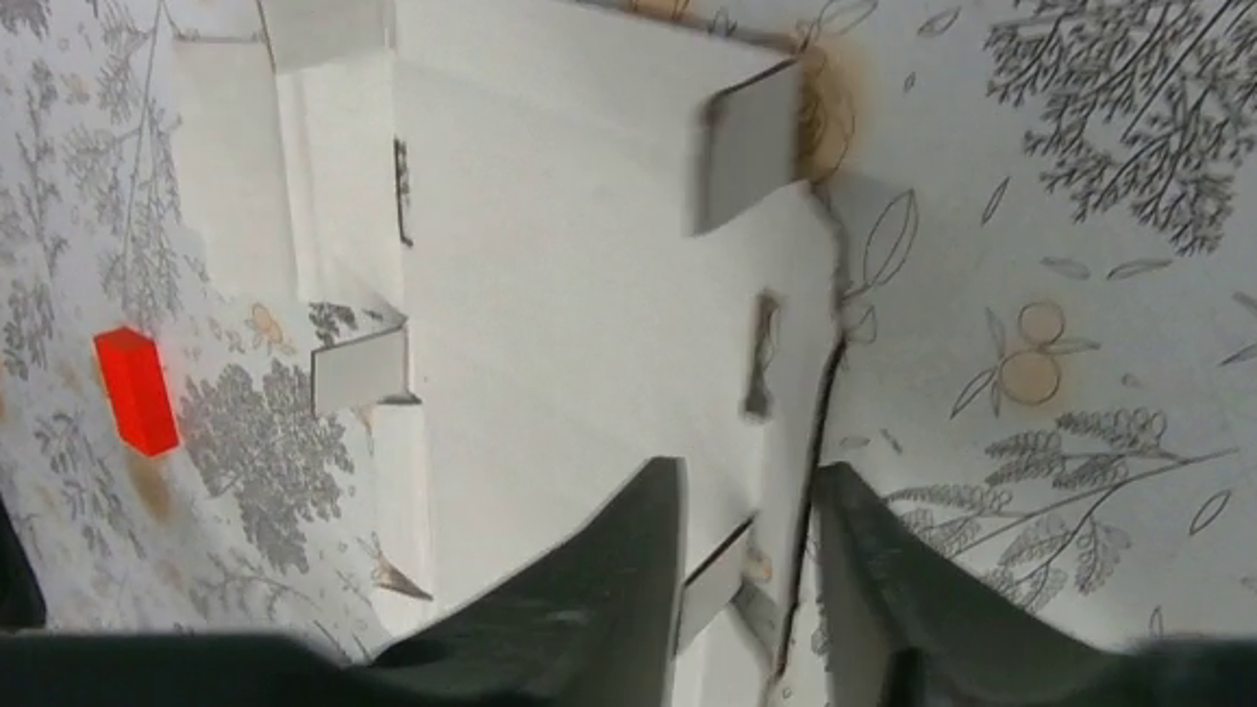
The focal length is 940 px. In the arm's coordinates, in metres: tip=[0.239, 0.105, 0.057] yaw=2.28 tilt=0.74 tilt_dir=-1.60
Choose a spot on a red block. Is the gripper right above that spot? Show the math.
Red block: at (127, 349)
Spot straight below the gripper: (902, 372)
Offset right in the image ≈ -0.335 m
Offset up in the image ≈ -0.063 m, ignoring height (the point only appears above the landing spot because of the viewpoint)
Image right, in the arm's axes = (cos(yaw), sin(yaw)) = (cos(2.28), sin(2.28)) = (-0.651, 0.759)
Image up, in the arm's axes = (-sin(yaw), cos(yaw)) = (-0.759, -0.651)
Move = offset right × image right + offset up × image up = -0.335 × (-0.651, 0.759) + (-0.063) × (-0.759, -0.651) = (0.266, -0.213) m
Goal = tip + move = (0.239, 0.105) + (0.266, -0.213) = (0.505, -0.108) m
Distance to move = √(0.266² + (-0.213)²) = 0.341 m
Lined up (within 0.02 m)? 0.341 ≥ 0.02, so no
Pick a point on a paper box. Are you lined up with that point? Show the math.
Paper box: at (486, 162)
Spot straight below the gripper: (902, 372)
Offset right in the image ≈ -0.116 m
Offset up in the image ≈ 0.031 m
Image right, in the arm's axes = (cos(yaw), sin(yaw)) = (cos(2.28), sin(2.28)) = (-0.651, 0.759)
Image up, in the arm's axes = (-sin(yaw), cos(yaw)) = (-0.759, -0.651)
Move = offset right × image right + offset up × image up = -0.116 × (-0.651, 0.759) + 0.031 × (-0.759, -0.651) = (0.052, -0.108) m
Goal = tip + move = (0.239, 0.105) + (0.052, -0.108) = (0.291, -0.003) m
Distance to move = √(0.052² + (-0.108)²) = 0.120 m
Lined up (within 0.02 m)? 0.120 ≥ 0.02, so no
